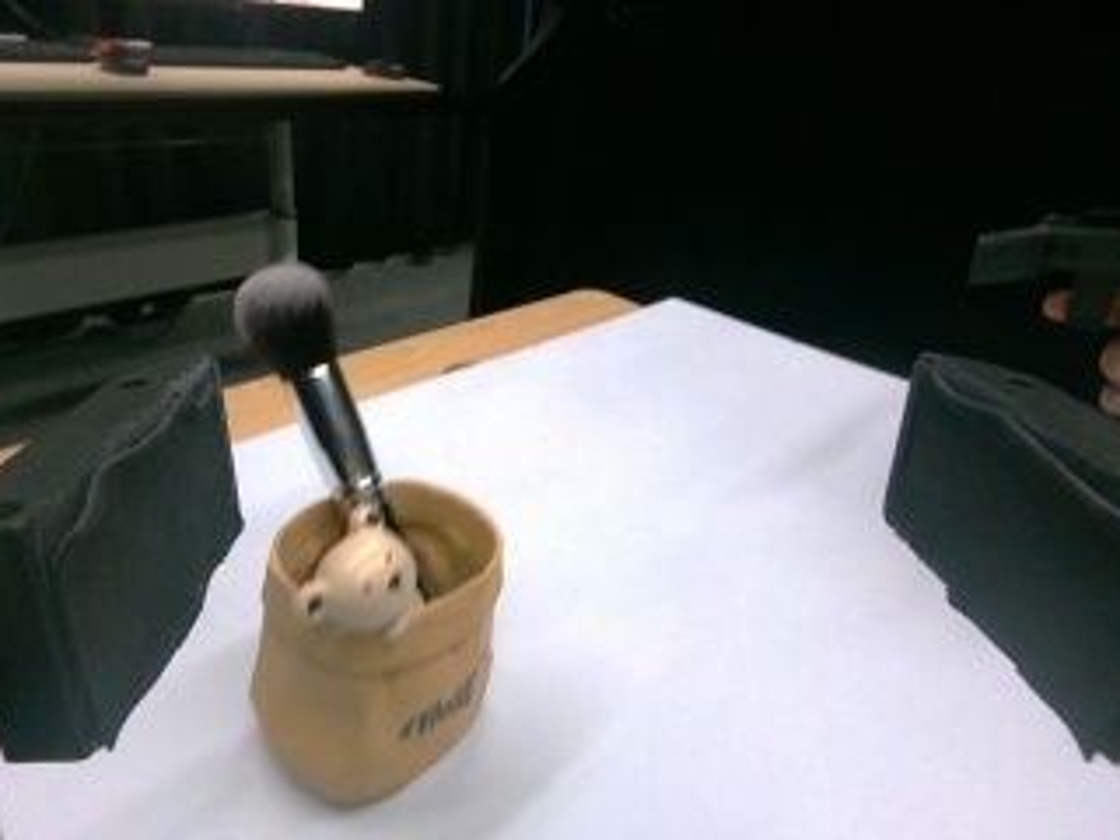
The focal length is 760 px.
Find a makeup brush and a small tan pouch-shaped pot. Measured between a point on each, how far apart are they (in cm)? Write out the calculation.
Makeup brush: pixel (281, 299), depth ~ 24.3 cm
Small tan pouch-shaped pot: pixel (365, 701), depth ~ 22.5 cm
Difference in the image plane ~ 12.6 cm
Depth difference = 24.3 - 22.5 = 1.8 cm
Distance = sqrt(difference in the image plane**2 + depth difference**2) = sqrt(12.6**2 + 1.8**2) = 12.7 cm
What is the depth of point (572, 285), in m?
1.677
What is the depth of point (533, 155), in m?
1.552
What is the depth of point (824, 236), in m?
1.169
